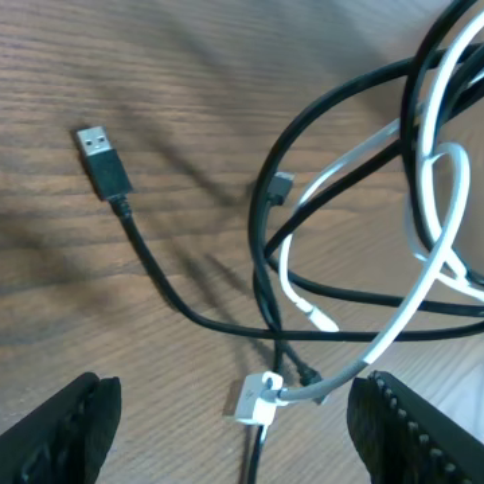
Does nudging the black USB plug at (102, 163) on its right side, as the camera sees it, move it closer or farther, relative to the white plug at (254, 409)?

farther

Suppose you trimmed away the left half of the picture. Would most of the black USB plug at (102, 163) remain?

no

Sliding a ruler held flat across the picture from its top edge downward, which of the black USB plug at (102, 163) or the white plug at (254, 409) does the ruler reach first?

the black USB plug

